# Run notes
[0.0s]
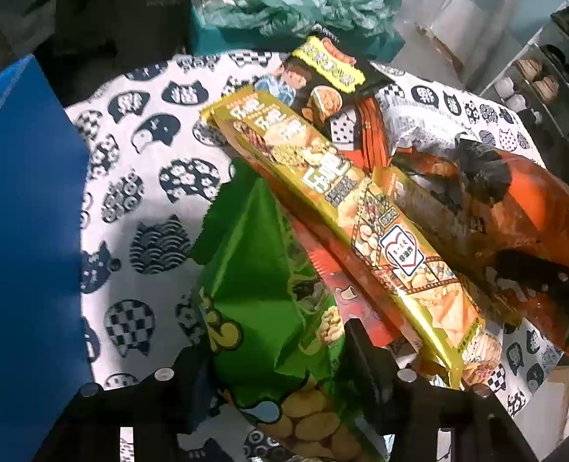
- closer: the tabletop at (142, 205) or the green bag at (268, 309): the green bag
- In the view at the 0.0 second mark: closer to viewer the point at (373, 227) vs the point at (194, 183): the point at (373, 227)
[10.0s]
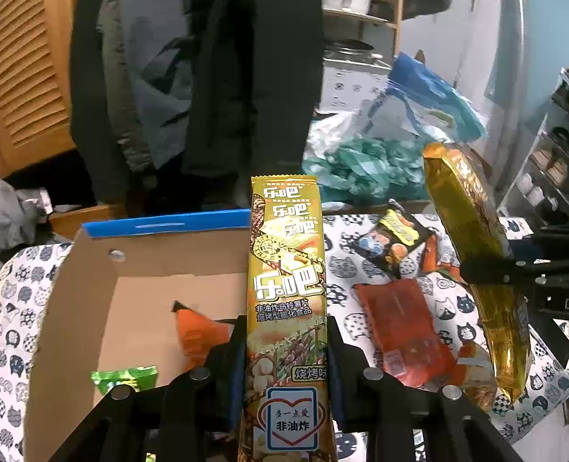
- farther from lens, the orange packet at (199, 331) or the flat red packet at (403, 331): the flat red packet
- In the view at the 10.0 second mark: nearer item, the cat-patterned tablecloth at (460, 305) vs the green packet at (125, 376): the green packet
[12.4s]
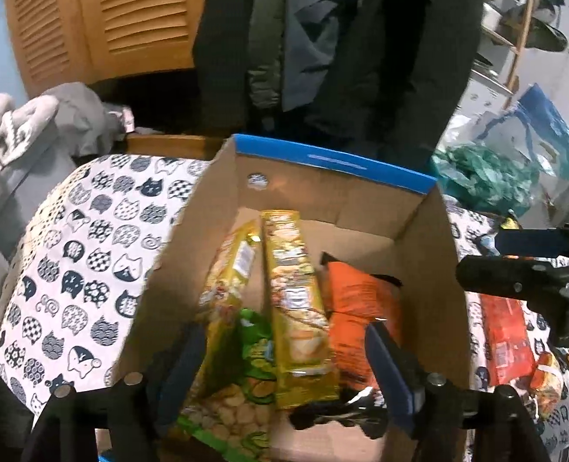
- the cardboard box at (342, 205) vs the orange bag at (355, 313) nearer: the orange bag
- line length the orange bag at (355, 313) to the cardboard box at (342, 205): 14.4 cm
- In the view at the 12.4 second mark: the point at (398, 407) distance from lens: 6.7 cm
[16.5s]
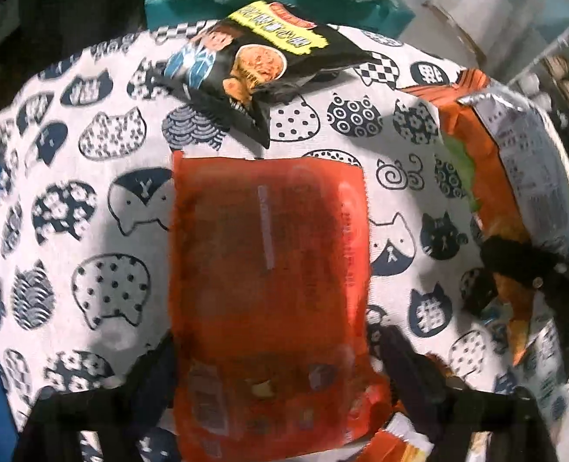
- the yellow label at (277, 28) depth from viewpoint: 11.1 cm
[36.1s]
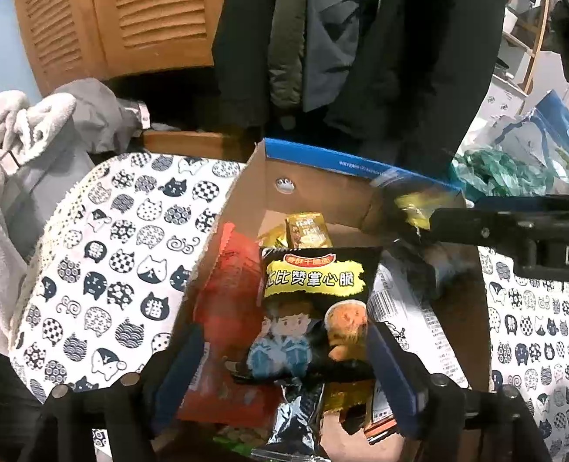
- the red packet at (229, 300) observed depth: 16.9 cm
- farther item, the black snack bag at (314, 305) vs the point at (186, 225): the point at (186, 225)
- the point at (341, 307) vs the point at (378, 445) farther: the point at (378, 445)
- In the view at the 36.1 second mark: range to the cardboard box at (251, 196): 27.4 cm
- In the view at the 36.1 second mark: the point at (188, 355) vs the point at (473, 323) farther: the point at (473, 323)
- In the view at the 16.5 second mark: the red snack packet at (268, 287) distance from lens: 10.1 cm
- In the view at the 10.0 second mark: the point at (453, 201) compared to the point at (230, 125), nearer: the point at (453, 201)
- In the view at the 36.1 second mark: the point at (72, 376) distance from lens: 20.3 cm
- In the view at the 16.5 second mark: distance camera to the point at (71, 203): 10.7 cm
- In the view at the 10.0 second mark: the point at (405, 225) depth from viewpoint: 36.2 cm
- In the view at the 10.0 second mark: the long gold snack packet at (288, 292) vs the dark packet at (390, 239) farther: the dark packet
